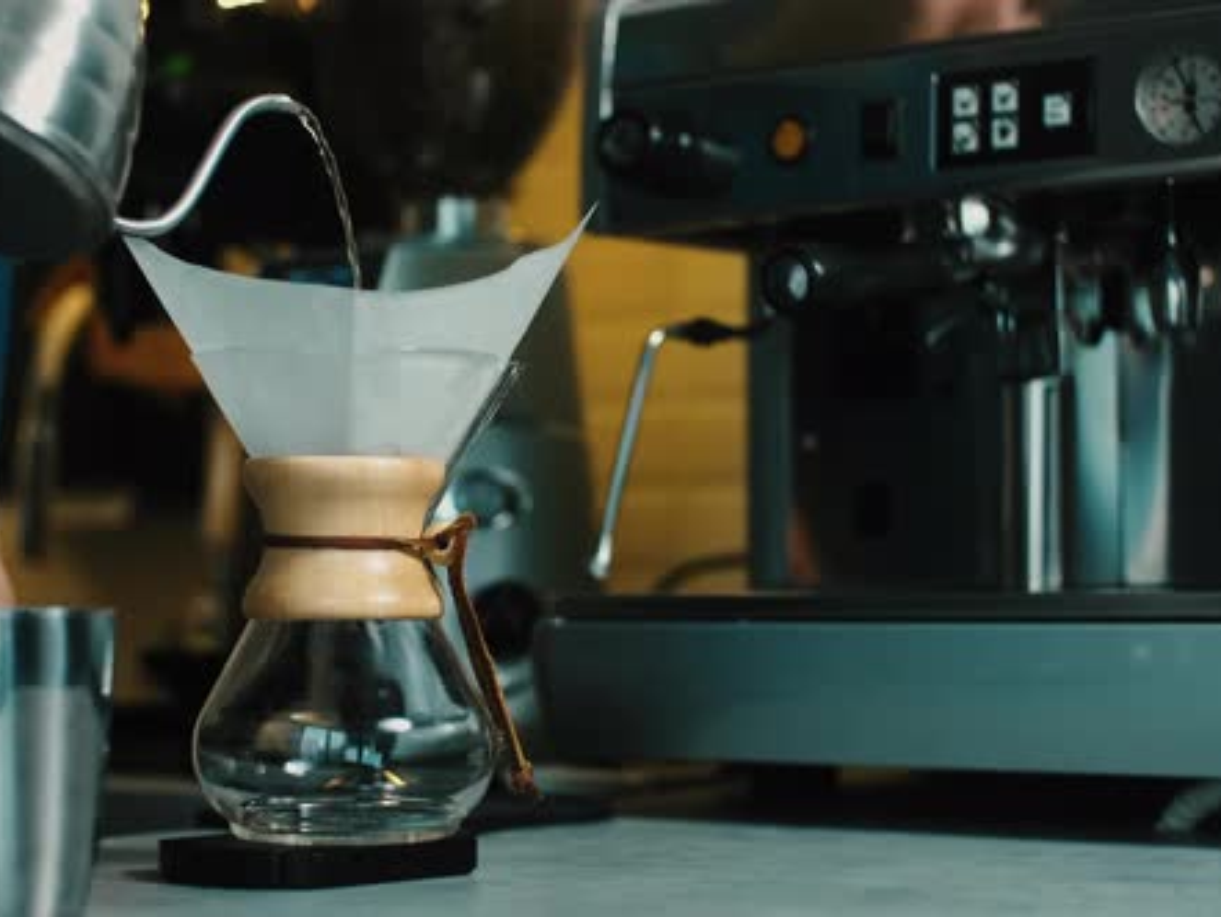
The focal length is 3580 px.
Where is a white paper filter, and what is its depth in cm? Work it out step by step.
Pixel: (352, 352)
Endpoints: (191, 352), (512, 352)
Size in pixels = 512 - 191 = 321 px
Actual size: about 14.1 cm
Depth = focal length * actual size / size in pixels = 3580 * 14.1 / 321 = 157.3 cm
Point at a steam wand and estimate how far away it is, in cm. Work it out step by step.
Pixel: (636, 412)
Endpoints: (589, 573), (703, 319)
Size in pixels = sqrt((703 - 589)^2 + (573 - 319)^2) = 278 px
Actual size: about 15.6 cm
Depth = focal length * actual size / size in pixels = 3580 * 15.6 / 278 = 200.9 cm
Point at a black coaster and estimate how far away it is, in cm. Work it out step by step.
Pixel: (308, 863)
Endpoints: (158, 863), (476, 860)
Size in pixels = sqrt((476 - 158)^2 + (863 - 860)^2) = 318 px
Actual size: about 13.9 cm
Depth = focal length * actual size / size in pixels = 3580 * 13.9 / 318 = 156.5 cm
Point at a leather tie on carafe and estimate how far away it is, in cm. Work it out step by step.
Pixel: (468, 614)
Endpoints: (382, 537), (540, 794)
Size in pixels = sqrt((540 - 382)^2 + (794 - 537)^2) = 302 px
Actual size: about 13.5 cm
Depth = focal length * actual size / size in pixels = 3580 * 13.5 / 302 = 160.0 cm
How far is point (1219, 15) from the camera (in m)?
1.803
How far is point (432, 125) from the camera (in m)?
2.433
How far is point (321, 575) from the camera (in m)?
1.547
